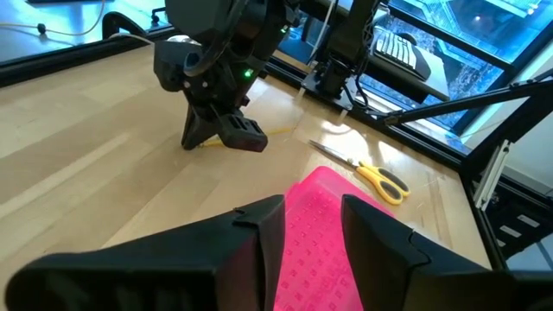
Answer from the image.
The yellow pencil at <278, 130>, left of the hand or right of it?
For the yellow pencil at <278, 130>, it's left.
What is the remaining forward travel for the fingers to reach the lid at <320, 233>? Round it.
About 20 centimeters along the axis.
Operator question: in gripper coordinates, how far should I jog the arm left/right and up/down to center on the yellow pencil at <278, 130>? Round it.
It's 1 centimeter left and 7 centimeters down.
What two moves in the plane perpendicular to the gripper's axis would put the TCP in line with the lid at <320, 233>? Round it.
The gripper should go 4 centimeters right and 15 centimeters down.
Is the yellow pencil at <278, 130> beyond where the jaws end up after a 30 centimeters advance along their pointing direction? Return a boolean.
True
